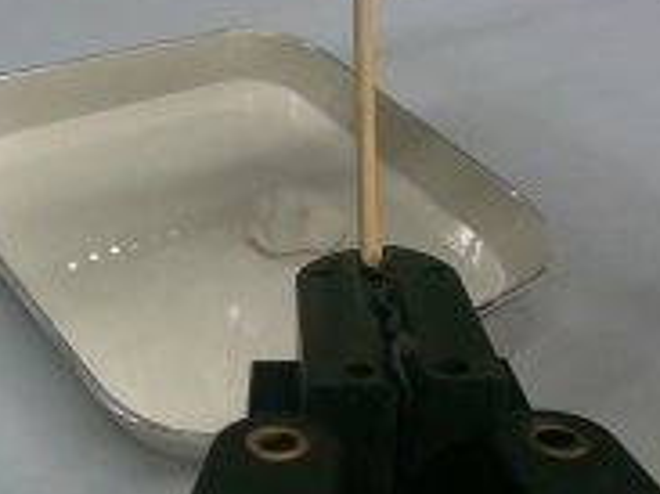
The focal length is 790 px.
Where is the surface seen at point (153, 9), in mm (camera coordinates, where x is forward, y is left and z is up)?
(337, 76, 101)

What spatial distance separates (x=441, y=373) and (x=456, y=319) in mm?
12

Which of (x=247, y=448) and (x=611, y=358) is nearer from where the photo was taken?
(x=247, y=448)

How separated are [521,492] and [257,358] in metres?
0.14

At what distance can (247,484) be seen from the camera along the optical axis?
6.5 cm

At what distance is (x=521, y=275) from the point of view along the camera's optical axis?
24.2cm

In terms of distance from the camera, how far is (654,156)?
1.082 feet

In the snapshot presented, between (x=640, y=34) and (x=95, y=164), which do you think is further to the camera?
(x=640, y=34)

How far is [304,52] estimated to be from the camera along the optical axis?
0.30 m

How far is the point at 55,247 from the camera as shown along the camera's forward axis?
21.7 centimetres

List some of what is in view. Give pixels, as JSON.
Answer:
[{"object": "thin wooden skewer", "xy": [362, 91]}]

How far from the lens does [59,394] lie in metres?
0.18

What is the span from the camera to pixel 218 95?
292 millimetres

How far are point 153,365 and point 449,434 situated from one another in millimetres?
130

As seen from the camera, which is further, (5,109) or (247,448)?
(5,109)

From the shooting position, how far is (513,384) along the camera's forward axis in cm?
8.5

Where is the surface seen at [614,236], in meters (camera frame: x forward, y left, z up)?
(0.281, -0.100, 0.003)

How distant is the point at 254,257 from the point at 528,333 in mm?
84
